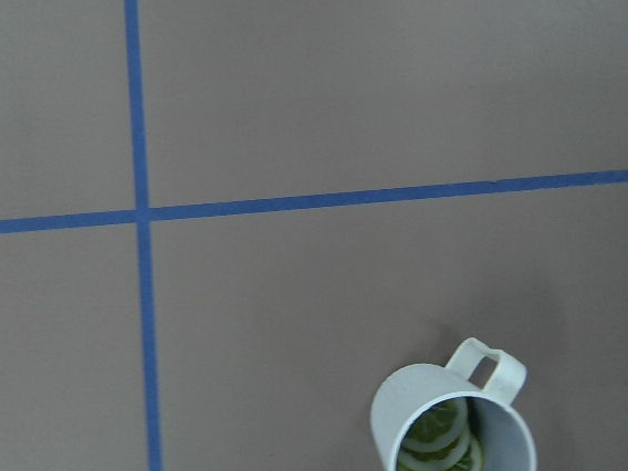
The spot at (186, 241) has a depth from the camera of 0.382 metres.
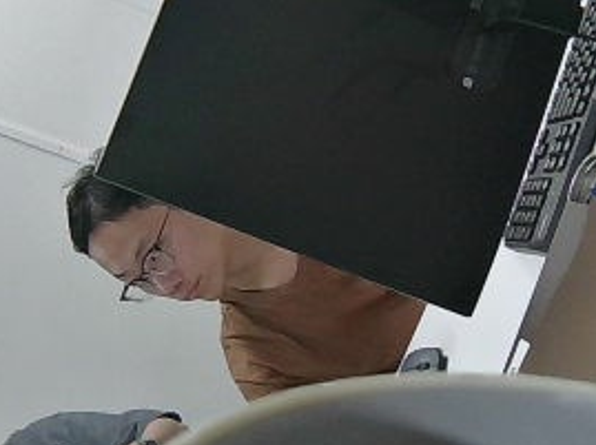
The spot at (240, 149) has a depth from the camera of 0.785 metres.
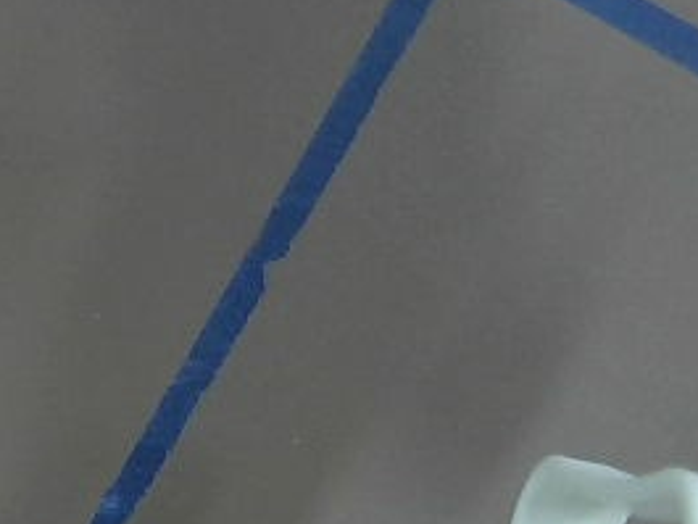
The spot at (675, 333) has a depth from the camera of 0.343 metres.
